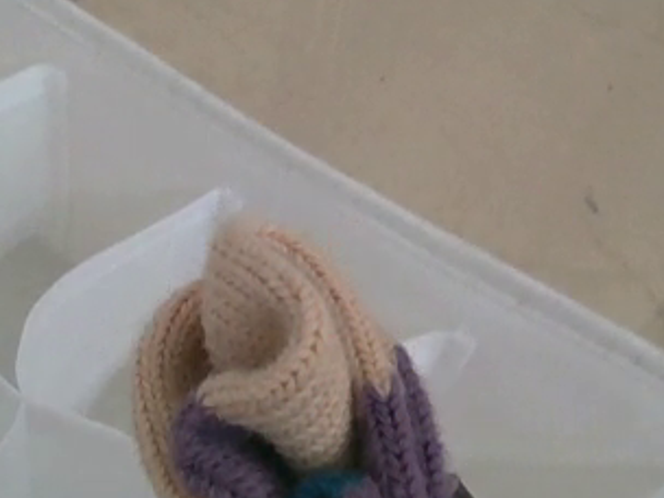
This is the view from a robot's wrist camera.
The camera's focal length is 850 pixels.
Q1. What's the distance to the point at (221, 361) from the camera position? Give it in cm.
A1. In this image, the depth of the point at (221, 361) is roughly 8.4 cm.

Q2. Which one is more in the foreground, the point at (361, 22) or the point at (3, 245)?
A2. The point at (361, 22) and the point at (3, 245) differ in depth, and the closer of them is the point at (3, 245).

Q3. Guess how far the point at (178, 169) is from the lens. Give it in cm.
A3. The point at (178, 169) is at a depth of 22.3 cm.

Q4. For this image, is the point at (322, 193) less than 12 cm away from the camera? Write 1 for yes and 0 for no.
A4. 0

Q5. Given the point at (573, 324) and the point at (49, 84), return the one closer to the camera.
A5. Between the point at (49, 84) and the point at (573, 324), the nearer to the camera turns out to be the point at (573, 324).

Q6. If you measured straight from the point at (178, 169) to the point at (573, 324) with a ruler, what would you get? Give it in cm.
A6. The point at (178, 169) and the point at (573, 324) are 10.6 cm apart.

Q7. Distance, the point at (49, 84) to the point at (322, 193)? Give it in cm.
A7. The 3D distance between the point at (49, 84) and the point at (322, 193) comes to 8.6 cm.

